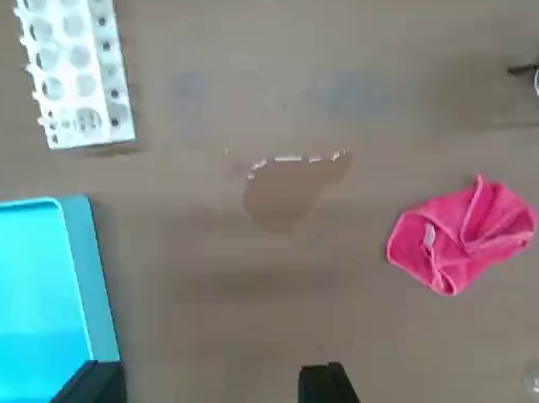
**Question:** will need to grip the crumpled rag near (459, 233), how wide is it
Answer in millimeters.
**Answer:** 120 mm

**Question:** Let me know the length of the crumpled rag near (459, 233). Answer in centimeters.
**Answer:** 17.0 cm

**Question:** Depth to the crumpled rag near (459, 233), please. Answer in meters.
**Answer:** 0.529 m

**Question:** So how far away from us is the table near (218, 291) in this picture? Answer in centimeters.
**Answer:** 57.1 cm

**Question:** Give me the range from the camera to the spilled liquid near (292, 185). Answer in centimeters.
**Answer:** 53.3 cm

